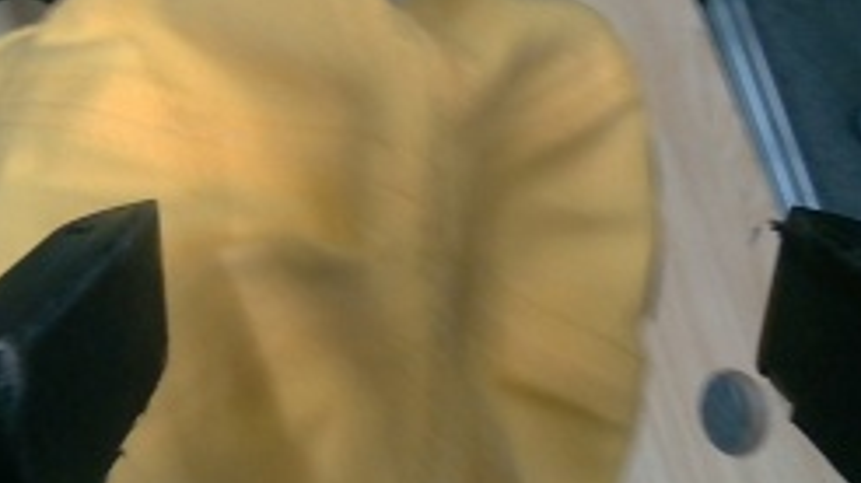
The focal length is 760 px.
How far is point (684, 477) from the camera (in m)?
0.426
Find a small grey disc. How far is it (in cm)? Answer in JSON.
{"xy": [736, 414], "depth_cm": 44.8}
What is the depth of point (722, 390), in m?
0.449
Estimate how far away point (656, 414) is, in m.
0.430
